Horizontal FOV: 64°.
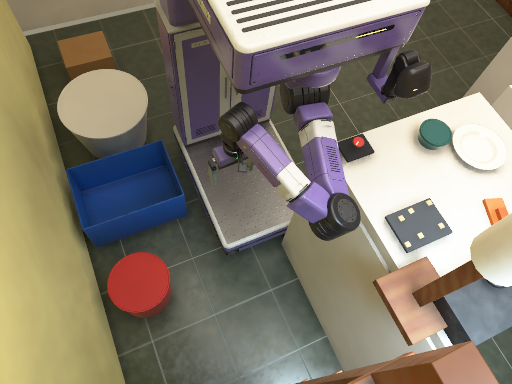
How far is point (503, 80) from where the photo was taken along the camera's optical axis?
2186mm

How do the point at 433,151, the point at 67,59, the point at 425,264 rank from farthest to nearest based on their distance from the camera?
1. the point at 67,59
2. the point at 433,151
3. the point at 425,264

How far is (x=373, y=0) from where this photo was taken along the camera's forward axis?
3.060 ft

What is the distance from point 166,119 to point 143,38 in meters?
0.68

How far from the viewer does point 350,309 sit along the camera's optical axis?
61.24 inches

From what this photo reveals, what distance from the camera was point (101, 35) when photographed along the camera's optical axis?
7.974 ft

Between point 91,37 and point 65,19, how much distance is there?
46.7 cm

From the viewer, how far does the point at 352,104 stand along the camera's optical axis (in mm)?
2606

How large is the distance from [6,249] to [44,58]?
2.00m

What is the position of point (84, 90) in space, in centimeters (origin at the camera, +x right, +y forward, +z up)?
(-88.2, 211.8, 52.2)

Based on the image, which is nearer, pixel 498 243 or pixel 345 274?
pixel 498 243

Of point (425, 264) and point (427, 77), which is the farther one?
point (425, 264)

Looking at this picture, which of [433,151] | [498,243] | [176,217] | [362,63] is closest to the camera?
[498,243]

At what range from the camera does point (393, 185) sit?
1270 millimetres

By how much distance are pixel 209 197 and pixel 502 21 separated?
8.777ft

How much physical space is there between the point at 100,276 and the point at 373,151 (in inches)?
56.05

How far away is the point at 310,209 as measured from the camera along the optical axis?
994 millimetres

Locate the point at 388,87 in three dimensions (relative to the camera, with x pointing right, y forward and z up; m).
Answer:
(0.359, 1.117, 0.283)

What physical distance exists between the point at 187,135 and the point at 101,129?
1.380ft

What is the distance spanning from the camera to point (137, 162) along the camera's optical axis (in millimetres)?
2160

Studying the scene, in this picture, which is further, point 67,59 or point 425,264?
point 67,59

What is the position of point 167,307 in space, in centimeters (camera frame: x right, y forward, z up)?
(-41.9, 195.1, -54.7)

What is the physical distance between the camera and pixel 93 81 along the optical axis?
84.60 inches
